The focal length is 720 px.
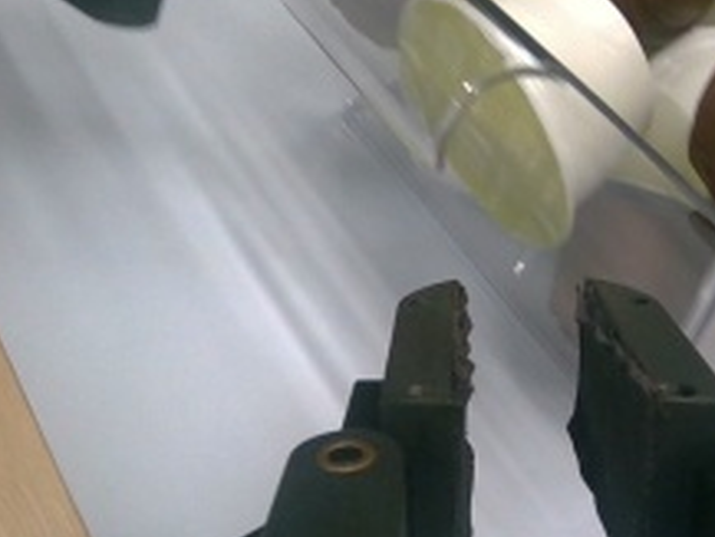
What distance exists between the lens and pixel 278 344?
0.19 metres

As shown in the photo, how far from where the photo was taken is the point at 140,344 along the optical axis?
0.656 feet

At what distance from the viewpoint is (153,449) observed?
183 millimetres

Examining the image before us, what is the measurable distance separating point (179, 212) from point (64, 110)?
6.4 cm

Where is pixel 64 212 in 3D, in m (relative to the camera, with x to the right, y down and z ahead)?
(-0.086, -0.016, 0.229)

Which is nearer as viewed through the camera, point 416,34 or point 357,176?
point 416,34

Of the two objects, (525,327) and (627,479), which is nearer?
(627,479)

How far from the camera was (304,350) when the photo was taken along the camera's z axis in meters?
0.19

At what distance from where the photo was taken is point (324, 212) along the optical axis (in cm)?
21.5

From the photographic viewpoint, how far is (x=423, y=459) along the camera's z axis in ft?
0.21

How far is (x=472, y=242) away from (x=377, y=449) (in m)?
0.15

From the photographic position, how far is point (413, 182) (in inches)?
8.53

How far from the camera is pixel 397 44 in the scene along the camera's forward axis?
0.452ft

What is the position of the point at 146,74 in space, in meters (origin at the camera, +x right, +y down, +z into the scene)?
(-0.070, -0.066, 0.259)

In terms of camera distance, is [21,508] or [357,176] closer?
[21,508]

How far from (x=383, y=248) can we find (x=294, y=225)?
28 millimetres

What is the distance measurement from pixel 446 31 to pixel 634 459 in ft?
0.26
